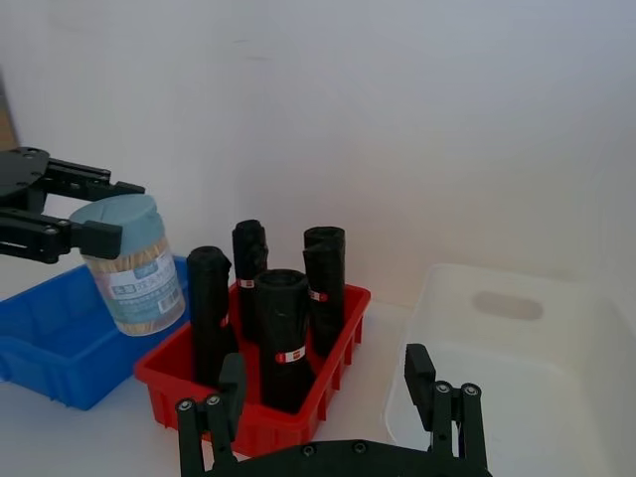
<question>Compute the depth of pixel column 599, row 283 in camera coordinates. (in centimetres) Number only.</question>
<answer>48.3</answer>
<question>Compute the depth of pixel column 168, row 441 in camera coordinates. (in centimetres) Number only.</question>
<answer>37.2</answer>
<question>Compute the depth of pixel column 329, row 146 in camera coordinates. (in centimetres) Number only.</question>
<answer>56.1</answer>
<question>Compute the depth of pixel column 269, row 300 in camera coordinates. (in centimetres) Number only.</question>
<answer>33.1</answer>
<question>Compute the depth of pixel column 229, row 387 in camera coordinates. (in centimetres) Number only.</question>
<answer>14.9</answer>
